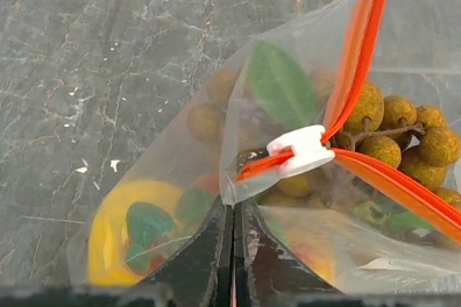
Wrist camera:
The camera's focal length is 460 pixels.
### How wide is the yellow fruit at x=439, y=148 from the gripper's point of view (inches)? Answer in JSON.
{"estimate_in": 0.8}

### What is the depth value of the yellow fruit at x=439, y=148 (inches)? Answer in JSON.
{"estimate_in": 9.3}

### I want to know how far the bag at x=405, y=105 is from the camera. Measure in inches. Answer in JSON.
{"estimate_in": 9.6}

